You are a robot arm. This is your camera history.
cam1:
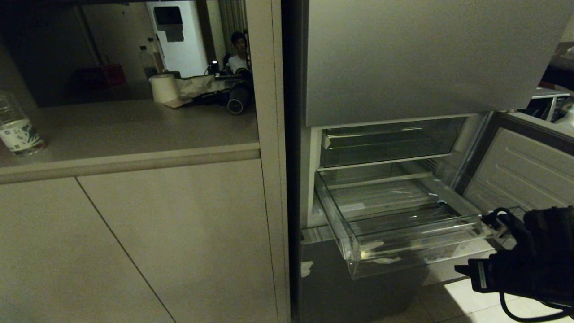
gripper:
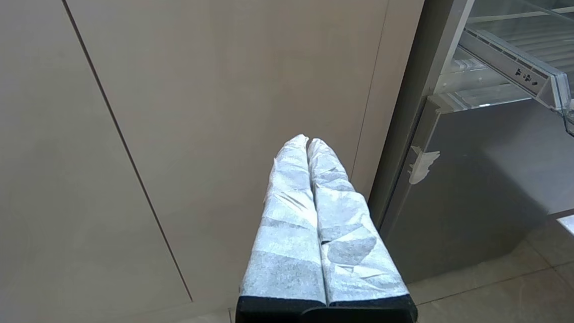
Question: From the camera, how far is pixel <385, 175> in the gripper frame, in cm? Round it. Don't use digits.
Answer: eighty-one centimetres

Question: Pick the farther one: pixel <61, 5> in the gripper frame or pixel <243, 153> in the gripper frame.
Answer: pixel <243, 153> in the gripper frame

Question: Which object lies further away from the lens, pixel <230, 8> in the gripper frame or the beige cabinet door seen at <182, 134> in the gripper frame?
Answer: the beige cabinet door seen at <182, 134> in the gripper frame

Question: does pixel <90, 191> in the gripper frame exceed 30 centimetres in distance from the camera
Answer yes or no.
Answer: yes

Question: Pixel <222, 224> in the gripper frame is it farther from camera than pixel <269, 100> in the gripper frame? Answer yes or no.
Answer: yes

